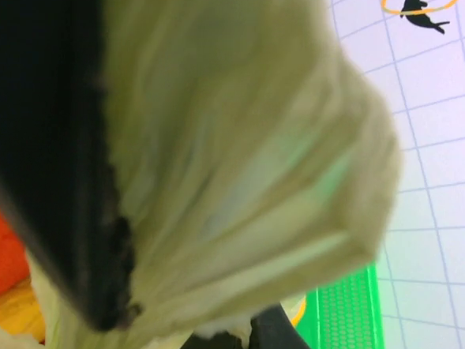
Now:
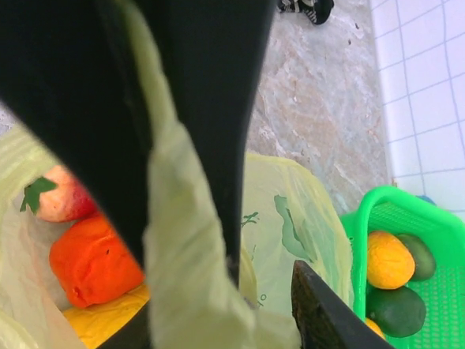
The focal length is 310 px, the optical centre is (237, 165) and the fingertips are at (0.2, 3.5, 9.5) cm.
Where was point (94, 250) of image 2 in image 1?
out of view
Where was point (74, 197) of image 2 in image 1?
out of view
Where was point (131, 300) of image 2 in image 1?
[22, 294]
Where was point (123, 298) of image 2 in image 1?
[9, 294]
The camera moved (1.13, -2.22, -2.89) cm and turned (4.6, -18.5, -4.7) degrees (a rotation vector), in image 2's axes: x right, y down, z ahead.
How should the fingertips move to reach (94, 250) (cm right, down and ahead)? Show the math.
Match in image 1: out of view, so can't triangulate
Depth by eye: about 22.2 cm
Right of the camera = (x - centre x) * depth / focal length = (94 - 237) * 22.2 / 310 = -10.2 cm
Down from the camera = (y - centre y) * depth / focal length = (250 - 165) * 22.2 / 310 = 6.1 cm
Offset = (right, down, depth) - fingertips = (-10.2, 6.1, 22.2) - (0.2, 3.5, 9.5) = (-10.4, 2.6, 12.7) cm
Between the fingers? no
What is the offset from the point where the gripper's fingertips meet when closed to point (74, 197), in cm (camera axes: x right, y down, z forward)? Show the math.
Match in image 1: out of view, so can't triangulate
Depth by eye: about 24.3 cm
Right of the camera: about -12.9 cm
Down from the camera: about 2.6 cm
Offset = (right, down, depth) - fingertips = (-12.9, 2.6, 24.3) - (0.2, 3.5, 9.5) = (-13.1, -0.9, 14.8) cm
Between the fingers? no
